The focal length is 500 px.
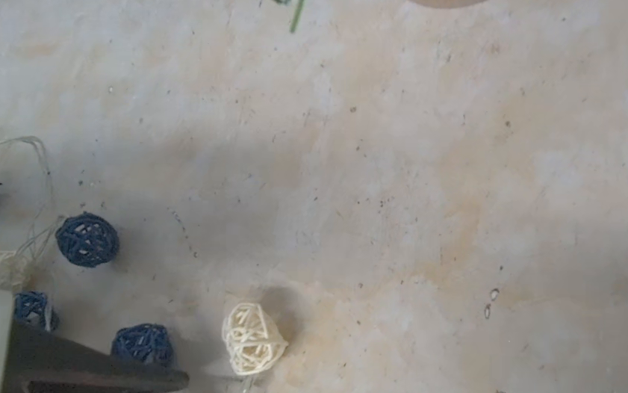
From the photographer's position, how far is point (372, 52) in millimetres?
255

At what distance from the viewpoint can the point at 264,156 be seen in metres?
0.277

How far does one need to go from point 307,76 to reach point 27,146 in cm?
24.4

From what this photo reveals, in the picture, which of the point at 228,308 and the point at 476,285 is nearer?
the point at 476,285

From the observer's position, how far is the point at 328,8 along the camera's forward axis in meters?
0.281

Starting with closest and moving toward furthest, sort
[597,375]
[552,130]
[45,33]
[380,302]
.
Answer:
[597,375] < [552,130] < [380,302] < [45,33]

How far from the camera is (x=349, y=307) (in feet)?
0.733

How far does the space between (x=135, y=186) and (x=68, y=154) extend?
77 mm

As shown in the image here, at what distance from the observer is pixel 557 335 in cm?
17.0

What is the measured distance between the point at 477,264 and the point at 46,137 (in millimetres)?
331

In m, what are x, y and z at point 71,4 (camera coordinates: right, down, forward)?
(-0.177, -0.134, 0.434)

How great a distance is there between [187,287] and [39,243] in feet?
0.464

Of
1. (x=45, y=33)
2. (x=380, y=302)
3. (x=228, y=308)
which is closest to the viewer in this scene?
(x=380, y=302)

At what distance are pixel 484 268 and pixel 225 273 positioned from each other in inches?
5.42

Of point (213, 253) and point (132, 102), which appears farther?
point (132, 102)

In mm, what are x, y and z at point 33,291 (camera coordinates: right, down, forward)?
(-174, 58, 359)

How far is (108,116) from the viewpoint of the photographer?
14.42 inches

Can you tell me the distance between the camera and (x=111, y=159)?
0.352m

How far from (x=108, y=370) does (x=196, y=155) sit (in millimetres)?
123

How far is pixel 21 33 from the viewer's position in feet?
1.523

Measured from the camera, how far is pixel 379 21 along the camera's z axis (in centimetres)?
25.8

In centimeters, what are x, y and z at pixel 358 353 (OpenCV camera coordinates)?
(2.0, 6.4, 21.5)

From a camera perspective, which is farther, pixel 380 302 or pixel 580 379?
pixel 380 302
